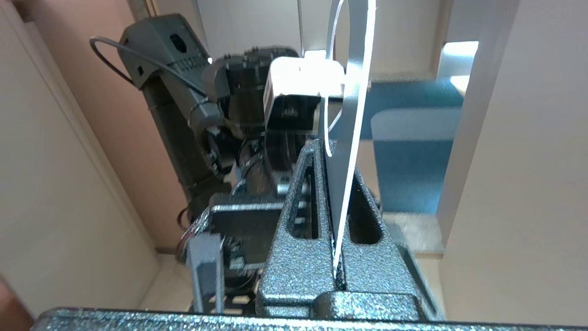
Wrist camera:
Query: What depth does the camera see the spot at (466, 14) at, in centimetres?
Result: 244.6 centimetres
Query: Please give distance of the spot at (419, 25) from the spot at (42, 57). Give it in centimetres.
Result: 269.1 centimetres
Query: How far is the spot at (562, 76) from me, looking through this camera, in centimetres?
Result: 48.0 centimetres
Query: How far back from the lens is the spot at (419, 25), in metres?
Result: 2.589 metres
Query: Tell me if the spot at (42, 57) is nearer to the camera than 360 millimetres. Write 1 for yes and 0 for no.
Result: 0
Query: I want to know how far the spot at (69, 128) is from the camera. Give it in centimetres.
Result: 87.4 centimetres
